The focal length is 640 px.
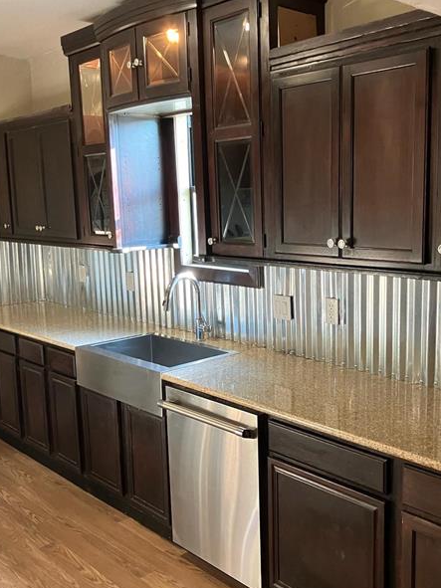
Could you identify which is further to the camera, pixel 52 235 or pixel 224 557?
pixel 52 235

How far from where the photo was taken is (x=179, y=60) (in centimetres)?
291

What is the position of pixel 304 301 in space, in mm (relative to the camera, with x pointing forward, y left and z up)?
(2947, -387, -37)

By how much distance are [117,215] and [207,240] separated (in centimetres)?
77

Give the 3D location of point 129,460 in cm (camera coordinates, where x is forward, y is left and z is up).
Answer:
(327, 46, -85)

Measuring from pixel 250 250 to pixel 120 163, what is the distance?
3.67 ft

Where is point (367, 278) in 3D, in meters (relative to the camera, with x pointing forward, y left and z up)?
(2.64, -0.61, 0.07)

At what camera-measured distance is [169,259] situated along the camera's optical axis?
376cm

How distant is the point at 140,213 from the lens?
3596 millimetres

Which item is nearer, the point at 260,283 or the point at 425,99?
the point at 425,99

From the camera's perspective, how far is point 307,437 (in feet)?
7.50

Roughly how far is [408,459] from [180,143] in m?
2.27

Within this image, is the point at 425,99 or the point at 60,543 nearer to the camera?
the point at 425,99

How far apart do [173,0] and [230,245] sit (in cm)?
111

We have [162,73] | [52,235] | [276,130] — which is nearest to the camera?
[276,130]

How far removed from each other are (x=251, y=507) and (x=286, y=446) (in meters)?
0.36

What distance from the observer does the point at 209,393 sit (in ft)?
8.71

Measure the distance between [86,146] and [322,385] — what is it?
2.09 m

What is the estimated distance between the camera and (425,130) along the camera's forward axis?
2.06m

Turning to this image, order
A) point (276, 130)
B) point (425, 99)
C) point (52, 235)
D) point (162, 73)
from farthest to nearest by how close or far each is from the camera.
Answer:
point (52, 235)
point (162, 73)
point (276, 130)
point (425, 99)

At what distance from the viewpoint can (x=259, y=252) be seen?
2.73 meters

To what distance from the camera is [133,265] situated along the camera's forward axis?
4050 millimetres

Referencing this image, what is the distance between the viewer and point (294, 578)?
245cm
